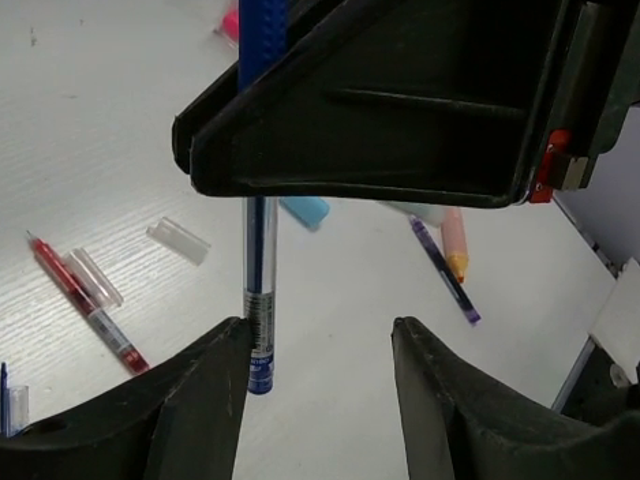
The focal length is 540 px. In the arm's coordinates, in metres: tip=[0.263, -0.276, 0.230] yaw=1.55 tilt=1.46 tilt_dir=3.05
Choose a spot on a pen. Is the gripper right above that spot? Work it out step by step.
Pen: pixel (258, 246)
Going straight down, the gripper lands at: (144, 464)
Offset right in the picture ≈ -0.024 m (as if seen from straight overhead; perspective puts the point's pixel right of the landing spot)
Offset up in the picture ≈ 0.011 m
Picture right, in the arm's axes = (cos(yaw), sin(yaw)) = (cos(1.55), sin(1.55)) = (0.021, 1.000)
Picture up, in the arm's axes = (-sin(yaw), cos(yaw)) = (-1.000, 0.021)
Move = offset right × picture right + offset up × picture up = -0.024 × (0.021, 1.000) + 0.011 × (-1.000, 0.021) = (-0.012, -0.024) m
Goal = tip + move = (0.263, -0.276) + (-0.012, -0.024) = (0.251, -0.300) m
Length of the move = √((-0.012)² + (-0.024)²) = 0.027 m
Lined up (within 0.02 m)? 0.027 ≥ 0.02, so no
